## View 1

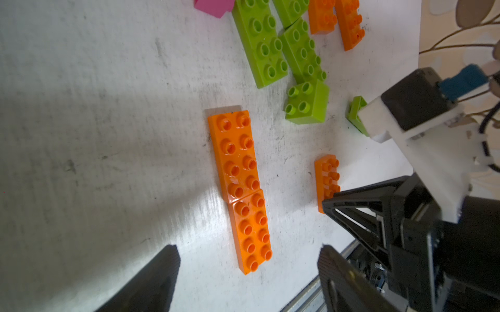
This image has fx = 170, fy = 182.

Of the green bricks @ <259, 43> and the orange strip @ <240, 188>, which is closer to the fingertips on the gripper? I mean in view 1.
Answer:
orange strip
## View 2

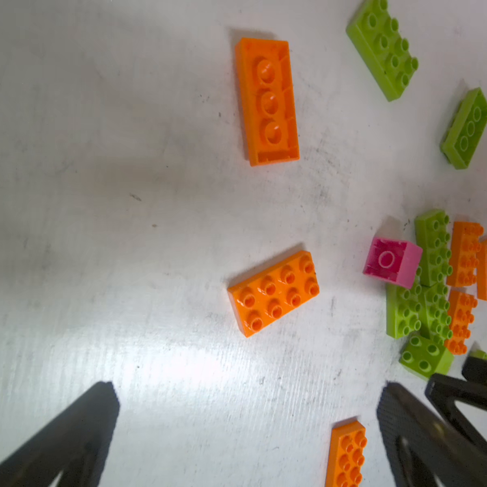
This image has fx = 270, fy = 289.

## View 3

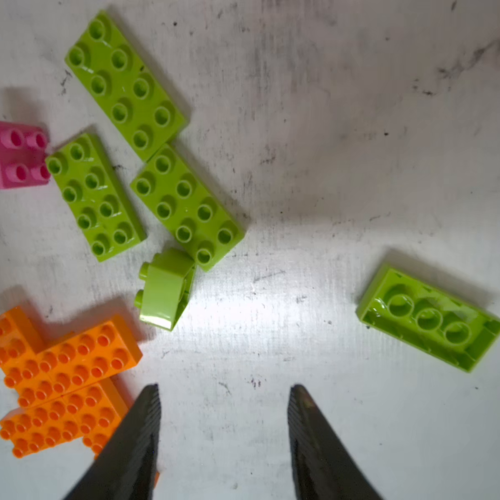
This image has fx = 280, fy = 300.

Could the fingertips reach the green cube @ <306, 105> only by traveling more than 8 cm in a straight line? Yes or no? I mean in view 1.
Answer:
yes
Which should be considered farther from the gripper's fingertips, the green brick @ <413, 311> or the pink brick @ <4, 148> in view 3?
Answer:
pink brick
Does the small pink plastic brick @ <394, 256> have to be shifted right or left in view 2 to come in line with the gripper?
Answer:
left
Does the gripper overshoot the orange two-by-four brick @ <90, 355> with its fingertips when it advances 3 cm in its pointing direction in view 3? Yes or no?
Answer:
no
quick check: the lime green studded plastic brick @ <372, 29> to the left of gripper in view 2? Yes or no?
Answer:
no
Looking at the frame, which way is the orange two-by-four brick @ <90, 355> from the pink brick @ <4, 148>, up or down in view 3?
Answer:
down
